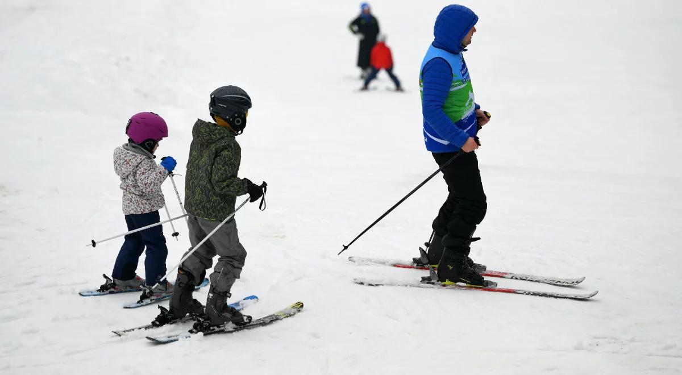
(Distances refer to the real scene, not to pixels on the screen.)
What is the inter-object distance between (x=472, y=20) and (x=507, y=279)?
8.11ft

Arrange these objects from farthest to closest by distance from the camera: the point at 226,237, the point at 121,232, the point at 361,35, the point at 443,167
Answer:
the point at 361,35 > the point at 121,232 > the point at 443,167 > the point at 226,237

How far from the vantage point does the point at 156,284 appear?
30.9ft

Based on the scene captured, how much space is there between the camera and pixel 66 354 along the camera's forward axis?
746 cm

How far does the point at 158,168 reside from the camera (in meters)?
8.90

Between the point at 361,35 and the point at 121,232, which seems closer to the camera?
the point at 121,232

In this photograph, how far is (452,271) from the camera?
986 centimetres

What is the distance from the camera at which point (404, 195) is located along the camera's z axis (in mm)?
15211

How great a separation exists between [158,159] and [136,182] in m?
9.20

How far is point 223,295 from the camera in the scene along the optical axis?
8.16m

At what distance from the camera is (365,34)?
3297 centimetres

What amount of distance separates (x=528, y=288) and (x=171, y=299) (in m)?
3.20

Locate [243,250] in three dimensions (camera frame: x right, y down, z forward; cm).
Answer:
(-68, 44, 834)

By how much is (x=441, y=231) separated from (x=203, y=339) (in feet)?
10.3

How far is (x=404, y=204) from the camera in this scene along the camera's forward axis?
15047 millimetres

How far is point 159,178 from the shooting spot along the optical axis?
8.83m

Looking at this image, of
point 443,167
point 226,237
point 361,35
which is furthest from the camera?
point 361,35

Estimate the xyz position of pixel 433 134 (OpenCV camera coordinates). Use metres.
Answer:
(0.75, -0.43, 9.67)

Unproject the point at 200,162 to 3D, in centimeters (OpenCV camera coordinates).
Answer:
(-92, -16, 789)

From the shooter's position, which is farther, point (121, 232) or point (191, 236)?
point (121, 232)

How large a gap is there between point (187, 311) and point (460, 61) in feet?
9.46

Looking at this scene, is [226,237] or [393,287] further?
[393,287]

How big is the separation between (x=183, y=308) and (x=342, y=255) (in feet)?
11.1
